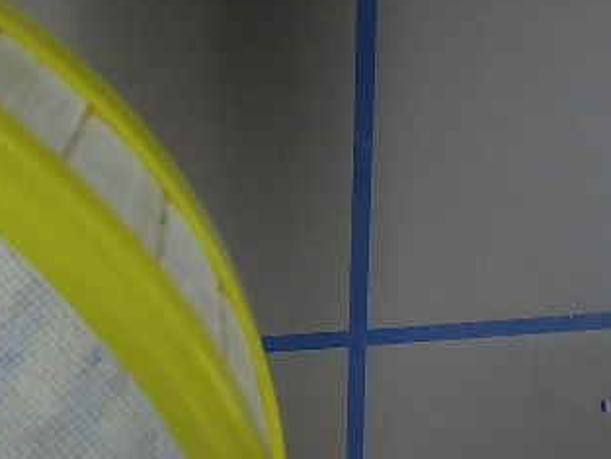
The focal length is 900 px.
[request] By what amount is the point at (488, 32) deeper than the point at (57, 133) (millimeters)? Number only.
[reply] 359
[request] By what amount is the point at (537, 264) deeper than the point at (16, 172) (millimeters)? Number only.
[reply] 421
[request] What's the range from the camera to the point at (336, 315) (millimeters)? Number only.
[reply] 501
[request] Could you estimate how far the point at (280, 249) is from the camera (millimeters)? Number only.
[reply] 483
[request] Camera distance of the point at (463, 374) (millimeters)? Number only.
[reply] 527
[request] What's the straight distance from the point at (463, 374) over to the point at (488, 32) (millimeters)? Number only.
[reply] 191
